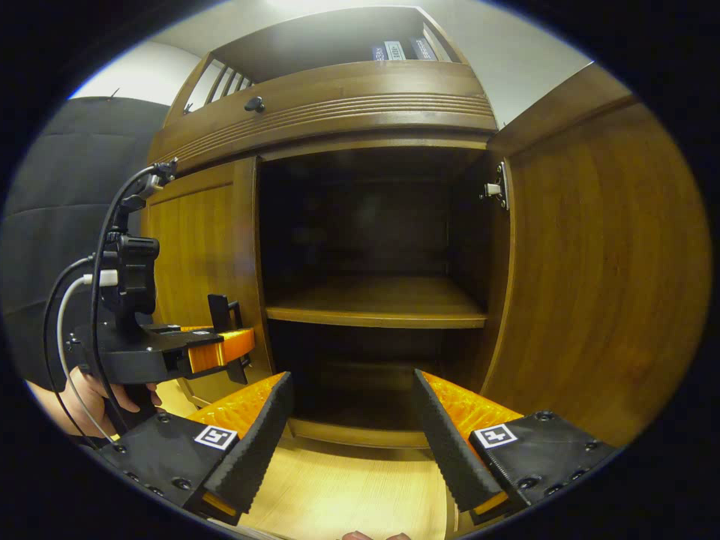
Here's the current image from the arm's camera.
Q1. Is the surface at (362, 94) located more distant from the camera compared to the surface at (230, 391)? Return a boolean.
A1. false

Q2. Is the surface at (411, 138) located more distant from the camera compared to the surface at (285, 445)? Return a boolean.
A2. false

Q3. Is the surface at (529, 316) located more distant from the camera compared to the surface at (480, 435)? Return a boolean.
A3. true

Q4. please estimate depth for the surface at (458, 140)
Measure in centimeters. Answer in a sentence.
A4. That's 22.6 cm.

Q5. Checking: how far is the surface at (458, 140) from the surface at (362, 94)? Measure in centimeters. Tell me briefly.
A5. Straight line: 13.0 cm.

